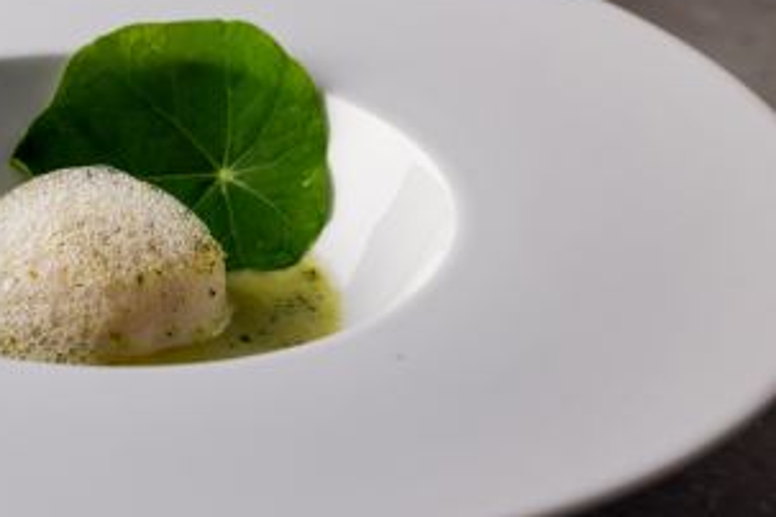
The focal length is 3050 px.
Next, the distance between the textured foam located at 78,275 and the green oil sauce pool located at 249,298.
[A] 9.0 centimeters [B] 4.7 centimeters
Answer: [B] 4.7 centimeters
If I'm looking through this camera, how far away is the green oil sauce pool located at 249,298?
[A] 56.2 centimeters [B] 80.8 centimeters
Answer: [A] 56.2 centimeters
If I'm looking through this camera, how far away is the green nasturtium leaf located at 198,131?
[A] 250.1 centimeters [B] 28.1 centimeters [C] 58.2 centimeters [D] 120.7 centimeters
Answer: [C] 58.2 centimeters
